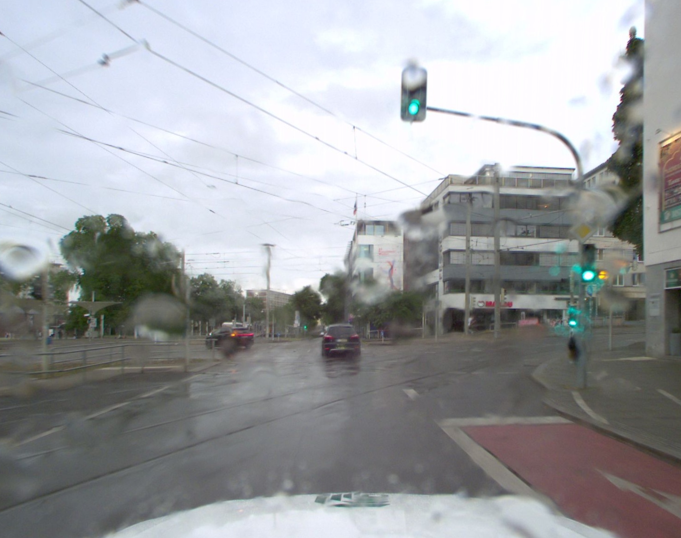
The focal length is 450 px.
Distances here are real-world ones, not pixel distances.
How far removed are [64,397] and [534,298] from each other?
48.0 meters

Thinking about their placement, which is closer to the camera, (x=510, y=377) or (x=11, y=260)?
(x=510, y=377)

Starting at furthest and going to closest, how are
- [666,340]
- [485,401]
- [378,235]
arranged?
1. [378,235]
2. [666,340]
3. [485,401]

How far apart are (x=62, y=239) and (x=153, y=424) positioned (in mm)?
86118

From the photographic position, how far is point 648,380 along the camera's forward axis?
10.4 metres

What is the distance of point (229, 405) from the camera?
8.35 m

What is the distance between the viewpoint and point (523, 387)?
10109 mm

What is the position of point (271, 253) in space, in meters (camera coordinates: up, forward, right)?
(1.70, 55.33, -8.40)

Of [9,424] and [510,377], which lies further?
[510,377]

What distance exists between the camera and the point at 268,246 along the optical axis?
55515 mm

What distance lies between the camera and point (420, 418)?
23.2ft

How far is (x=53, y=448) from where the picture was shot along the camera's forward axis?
559cm

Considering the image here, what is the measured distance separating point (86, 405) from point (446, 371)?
31.3 ft

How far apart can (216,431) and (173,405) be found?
2493 mm

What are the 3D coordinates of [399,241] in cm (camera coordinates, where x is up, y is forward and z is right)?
(348, 6199, 799)

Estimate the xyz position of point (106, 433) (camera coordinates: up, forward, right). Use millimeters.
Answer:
(-2347, 6292, -3371)

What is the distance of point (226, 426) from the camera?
6560 millimetres

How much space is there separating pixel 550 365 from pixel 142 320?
226ft

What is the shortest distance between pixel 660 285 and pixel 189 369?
16.0m

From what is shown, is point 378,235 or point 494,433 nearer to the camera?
point 494,433

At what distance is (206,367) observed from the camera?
15.6 m

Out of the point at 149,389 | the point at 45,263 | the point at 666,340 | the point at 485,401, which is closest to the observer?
the point at 485,401

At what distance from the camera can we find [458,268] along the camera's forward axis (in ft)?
160
